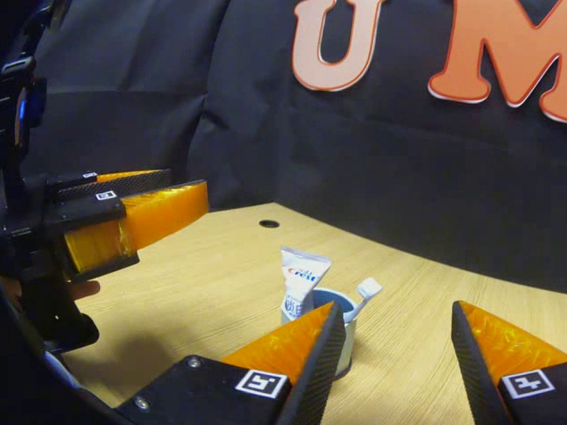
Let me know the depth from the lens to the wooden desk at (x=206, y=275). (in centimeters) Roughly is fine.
52 centimeters
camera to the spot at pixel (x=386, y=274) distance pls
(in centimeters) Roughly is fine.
53 centimeters
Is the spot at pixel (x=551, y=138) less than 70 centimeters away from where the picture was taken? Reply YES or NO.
YES
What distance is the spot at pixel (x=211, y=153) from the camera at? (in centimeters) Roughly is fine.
99 centimeters
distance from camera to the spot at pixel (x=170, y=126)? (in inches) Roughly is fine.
39 inches
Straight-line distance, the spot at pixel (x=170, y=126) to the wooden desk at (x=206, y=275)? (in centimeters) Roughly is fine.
72 centimeters
